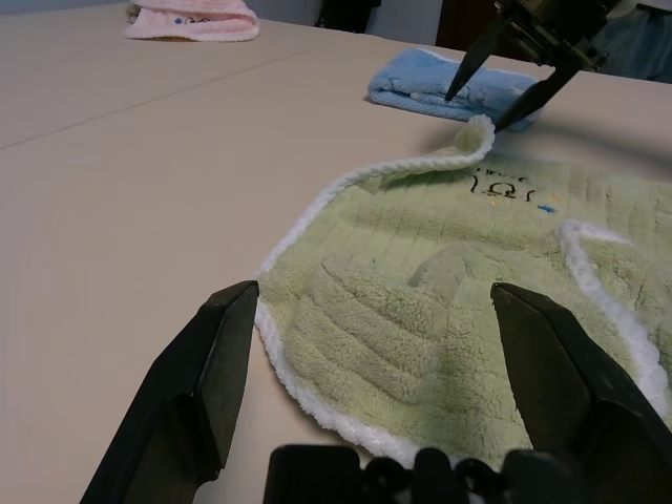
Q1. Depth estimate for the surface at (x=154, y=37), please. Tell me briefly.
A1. Somewhere near 65.2 centimetres.

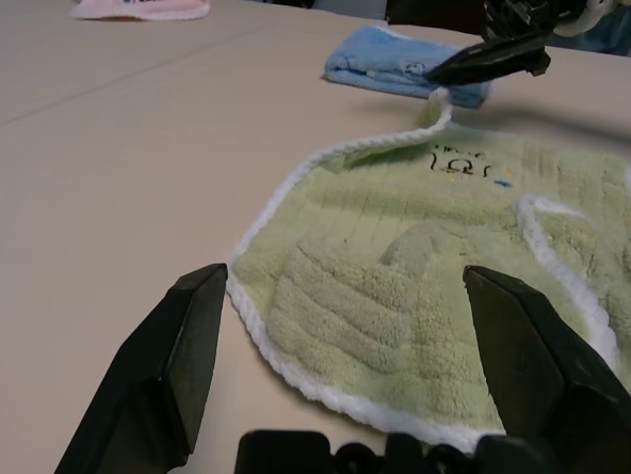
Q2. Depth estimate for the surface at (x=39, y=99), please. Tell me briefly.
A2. Somewhere near 39.7 centimetres.

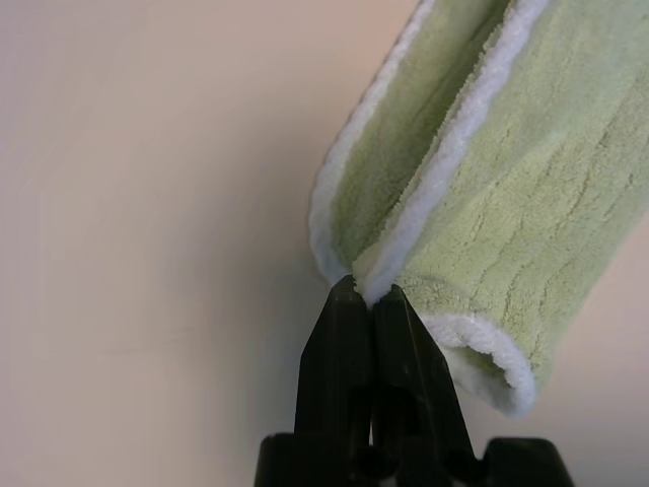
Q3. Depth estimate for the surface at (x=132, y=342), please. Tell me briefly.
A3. Somewhere near 19.5 centimetres.

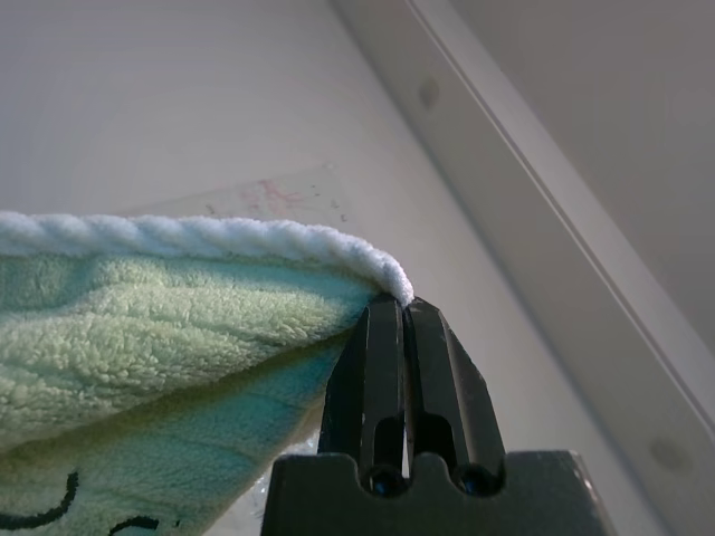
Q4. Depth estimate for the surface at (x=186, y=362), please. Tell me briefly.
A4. Somewhere near 12.0 centimetres.

